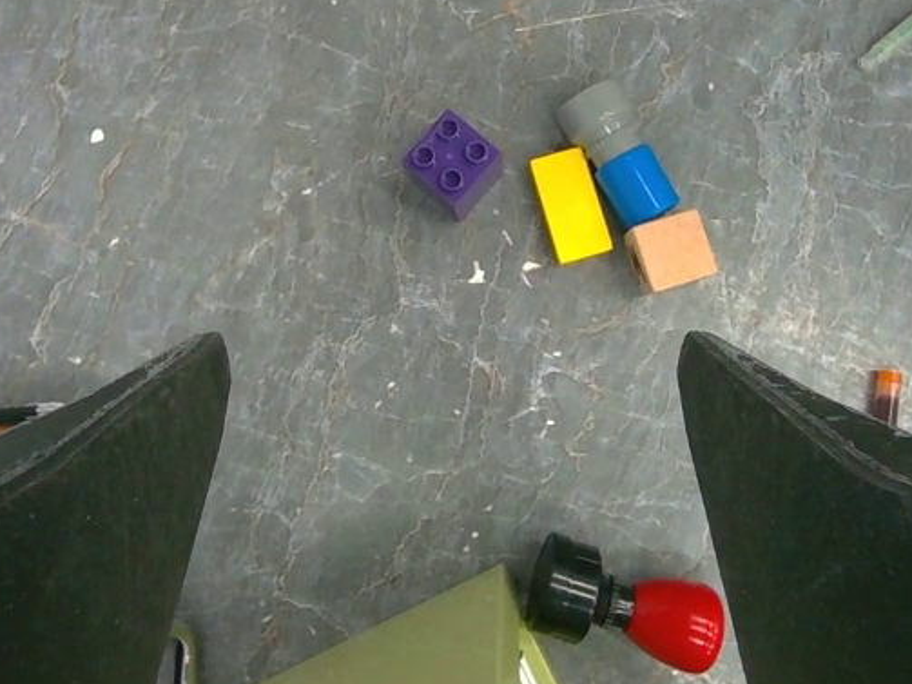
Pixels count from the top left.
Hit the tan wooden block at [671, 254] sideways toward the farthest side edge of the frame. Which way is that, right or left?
left
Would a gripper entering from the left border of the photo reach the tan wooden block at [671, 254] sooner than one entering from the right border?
no
